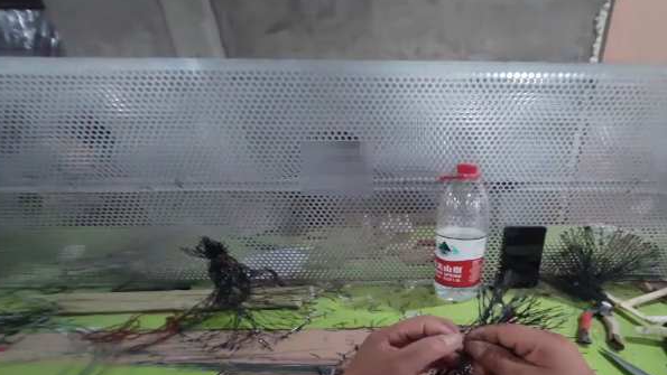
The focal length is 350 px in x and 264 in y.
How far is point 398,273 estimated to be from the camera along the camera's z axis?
2.557 ft

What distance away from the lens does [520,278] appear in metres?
0.77

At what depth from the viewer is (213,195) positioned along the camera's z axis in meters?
1.42

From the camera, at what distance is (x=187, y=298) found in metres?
0.72

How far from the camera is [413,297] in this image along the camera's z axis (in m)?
0.64

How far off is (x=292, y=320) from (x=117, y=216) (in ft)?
4.18

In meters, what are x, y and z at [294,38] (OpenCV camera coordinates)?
(-0.157, -1.025, 2.479)

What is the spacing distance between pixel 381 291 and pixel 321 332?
19.1 cm

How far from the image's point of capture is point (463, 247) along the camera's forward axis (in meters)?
0.57

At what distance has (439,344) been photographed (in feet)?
0.73

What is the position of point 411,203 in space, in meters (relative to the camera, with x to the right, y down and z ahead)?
(0.233, 0.057, 1.089)

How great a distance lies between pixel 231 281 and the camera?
62.1 cm

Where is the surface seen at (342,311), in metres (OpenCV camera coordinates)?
(0.007, 0.287, 0.603)

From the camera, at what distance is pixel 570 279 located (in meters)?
0.57
